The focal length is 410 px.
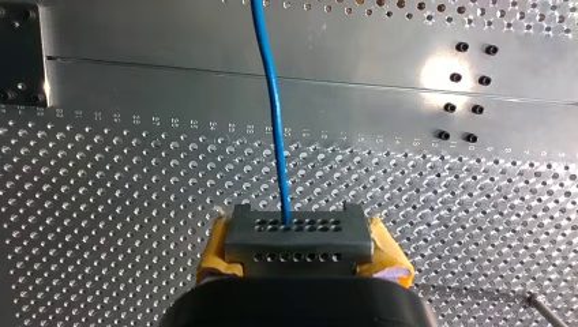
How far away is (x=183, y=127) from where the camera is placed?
1.434ft

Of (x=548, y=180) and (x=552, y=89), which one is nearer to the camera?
(x=552, y=89)

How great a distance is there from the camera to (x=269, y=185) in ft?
1.50

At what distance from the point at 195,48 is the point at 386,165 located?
0.772 ft

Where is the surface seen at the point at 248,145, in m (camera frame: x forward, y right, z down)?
(0.443, -0.046, -0.032)

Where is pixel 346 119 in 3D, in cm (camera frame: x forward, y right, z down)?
(43.5, 6.0, -5.9)

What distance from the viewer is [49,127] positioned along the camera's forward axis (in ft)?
1.43

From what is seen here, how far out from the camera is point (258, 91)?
426mm

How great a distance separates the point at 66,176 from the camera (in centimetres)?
45.3

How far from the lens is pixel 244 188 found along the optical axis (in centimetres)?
45.9

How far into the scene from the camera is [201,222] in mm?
474

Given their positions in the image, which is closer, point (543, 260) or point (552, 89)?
point (552, 89)

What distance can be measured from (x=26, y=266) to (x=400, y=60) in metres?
0.48

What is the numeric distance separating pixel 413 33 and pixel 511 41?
99 mm

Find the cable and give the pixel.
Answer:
(273, 102)

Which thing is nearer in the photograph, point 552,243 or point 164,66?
point 164,66

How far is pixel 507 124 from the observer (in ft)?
1.44

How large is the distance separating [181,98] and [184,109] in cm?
1.1
